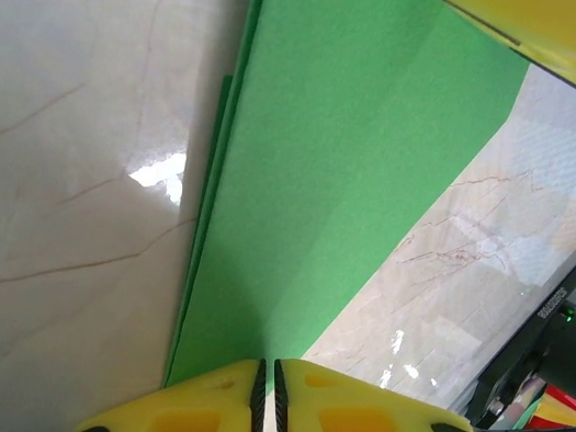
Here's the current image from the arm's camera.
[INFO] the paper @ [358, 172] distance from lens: 0.09 metres
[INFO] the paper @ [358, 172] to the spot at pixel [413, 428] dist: 0.05 metres
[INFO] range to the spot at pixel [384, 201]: 0.10 metres
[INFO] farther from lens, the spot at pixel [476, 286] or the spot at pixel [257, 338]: the spot at pixel [476, 286]
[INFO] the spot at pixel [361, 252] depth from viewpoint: 0.10 metres
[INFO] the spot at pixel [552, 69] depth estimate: 0.08 metres
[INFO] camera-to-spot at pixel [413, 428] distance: 0.06 metres
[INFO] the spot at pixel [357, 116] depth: 0.08 metres
